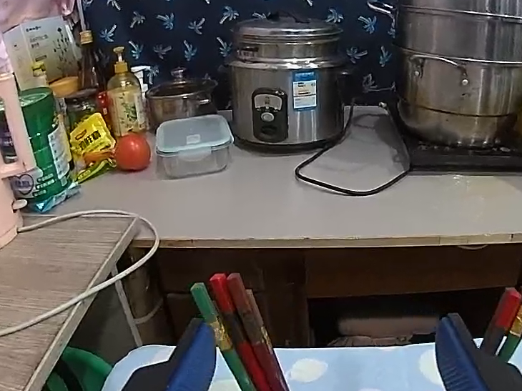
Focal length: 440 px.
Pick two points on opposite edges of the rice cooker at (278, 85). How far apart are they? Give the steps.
Actual size ≈ 23.5 cm
Edge pixels: (231, 88), (344, 81)
Size in pixels = √((344 − 231)² + (88 − 81)²) = 113 px
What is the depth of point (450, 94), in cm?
76.2
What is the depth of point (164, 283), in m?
0.813
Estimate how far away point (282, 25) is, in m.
0.822
